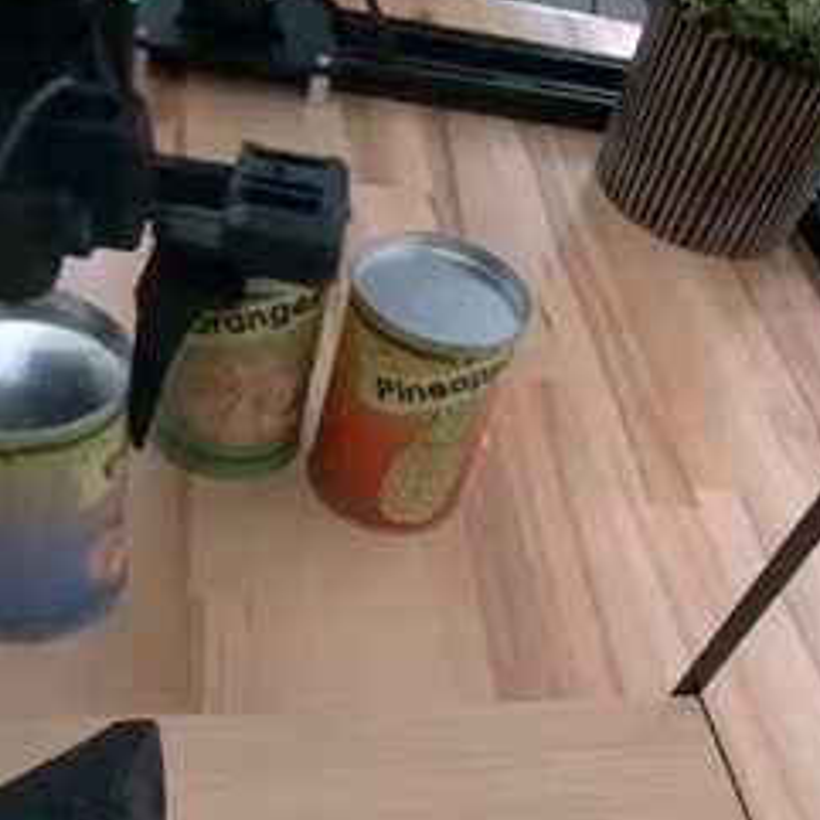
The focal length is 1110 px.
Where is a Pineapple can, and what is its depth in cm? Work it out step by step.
Location: (413, 375)
Opposite edges: (365, 525), (461, 238)
Apparent span = √((461 - 365)² + (525 - 238)²) = 303 px
Real span ≈ 11.8 cm
Depth = focal length × real span / apparent span = 1110 × 11.8 / 303 = 43.2 cm
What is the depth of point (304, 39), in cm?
66.5
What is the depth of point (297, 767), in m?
0.327
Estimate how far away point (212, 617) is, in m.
0.407
